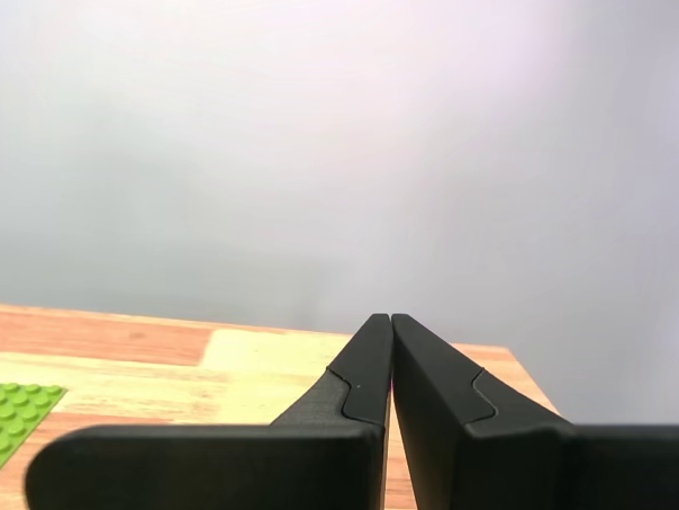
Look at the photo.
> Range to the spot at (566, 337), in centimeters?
around 114.8 cm
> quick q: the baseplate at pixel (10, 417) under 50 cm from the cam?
yes
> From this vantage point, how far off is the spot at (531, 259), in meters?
around 1.074 m
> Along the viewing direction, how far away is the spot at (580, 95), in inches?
around 37.6 in
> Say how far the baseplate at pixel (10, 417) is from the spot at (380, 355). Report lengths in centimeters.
around 38.5 cm
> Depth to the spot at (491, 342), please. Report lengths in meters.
around 1.144 m
